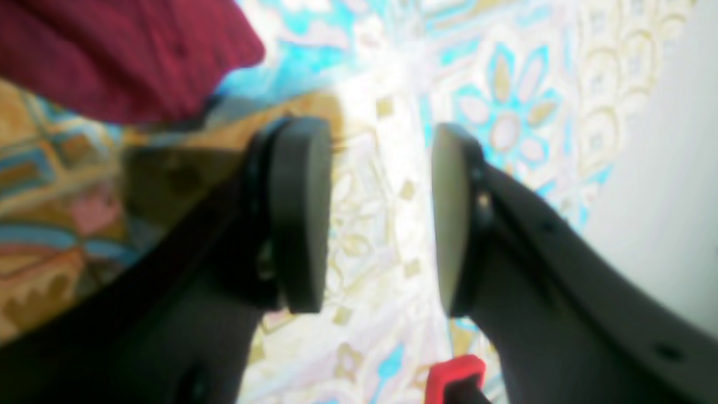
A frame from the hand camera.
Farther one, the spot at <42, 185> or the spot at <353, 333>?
the spot at <353, 333>
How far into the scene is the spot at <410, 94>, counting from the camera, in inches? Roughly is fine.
6 inches
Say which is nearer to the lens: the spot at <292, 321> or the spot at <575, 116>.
the spot at <292, 321>
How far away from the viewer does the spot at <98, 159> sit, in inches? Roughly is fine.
5 inches
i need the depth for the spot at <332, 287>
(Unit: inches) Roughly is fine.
6 inches
